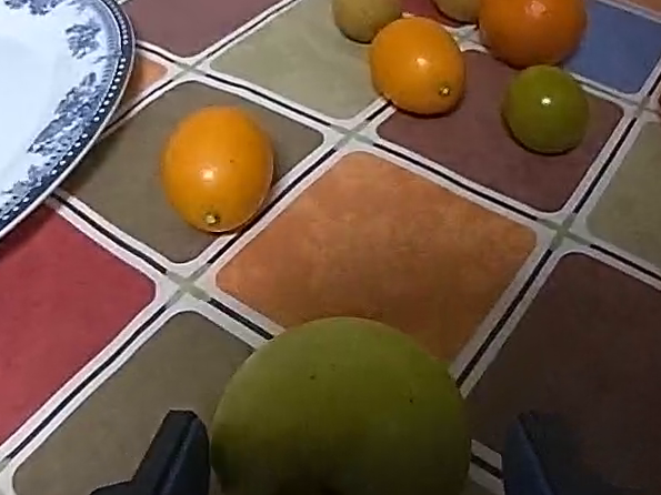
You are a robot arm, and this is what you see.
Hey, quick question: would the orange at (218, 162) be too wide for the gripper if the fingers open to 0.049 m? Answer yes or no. no
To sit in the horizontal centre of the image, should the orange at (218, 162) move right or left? right
